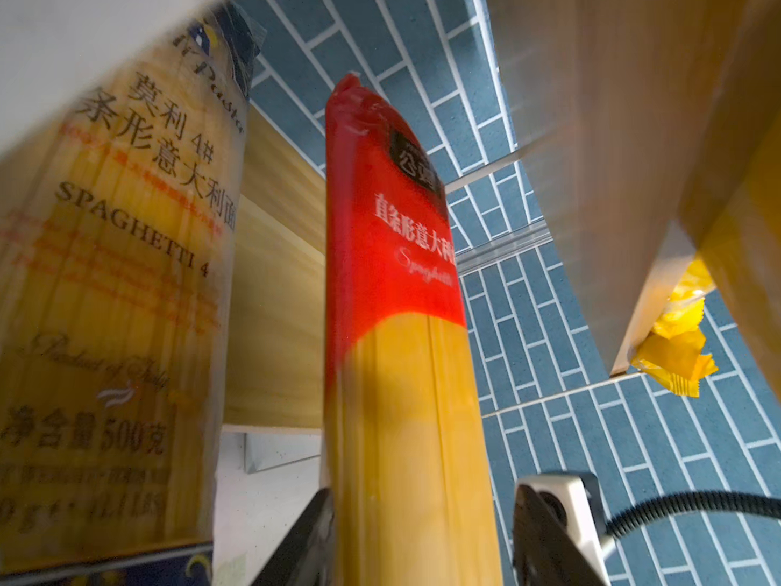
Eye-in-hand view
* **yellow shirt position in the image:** can't see any yellow shirt
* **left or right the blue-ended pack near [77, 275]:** left
